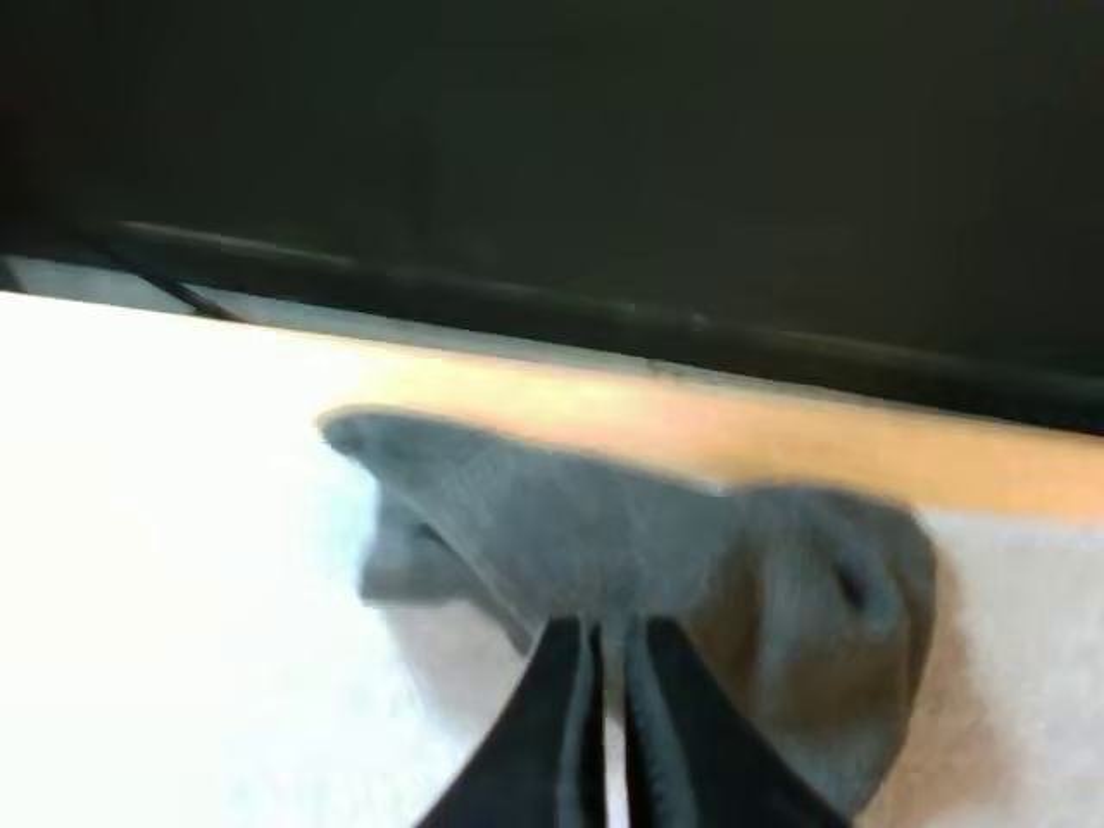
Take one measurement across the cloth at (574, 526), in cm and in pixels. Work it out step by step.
True size ≈ 23.3 cm
Edge pixels: (333, 417), (918, 681)
Size in the image = sqrt((918 - 333)^2 + (681 - 417)^2) = 642 px
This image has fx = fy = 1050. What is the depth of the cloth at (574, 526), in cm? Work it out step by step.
Distance from the camera = focal length * true size / size in the image = 1050 * 23.3 / 642 = 38.1 cm
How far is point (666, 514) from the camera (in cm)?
37.6
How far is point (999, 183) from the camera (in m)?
0.52
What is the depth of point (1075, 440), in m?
0.43
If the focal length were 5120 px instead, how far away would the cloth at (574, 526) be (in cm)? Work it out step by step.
Distance from the camera = focal length * true size / size in the image = 5120 * 23.3 / 642 = 185.8 cm
